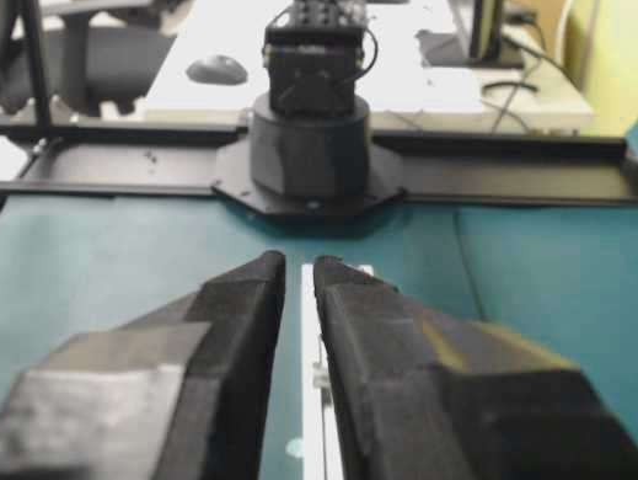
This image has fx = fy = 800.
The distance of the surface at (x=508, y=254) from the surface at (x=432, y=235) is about 3 inches.
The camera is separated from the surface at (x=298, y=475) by 19 inches.
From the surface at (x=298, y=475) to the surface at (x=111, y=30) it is 68 inches.
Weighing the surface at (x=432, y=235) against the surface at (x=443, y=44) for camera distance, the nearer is the surface at (x=432, y=235).
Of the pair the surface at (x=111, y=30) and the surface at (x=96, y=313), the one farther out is the surface at (x=111, y=30).
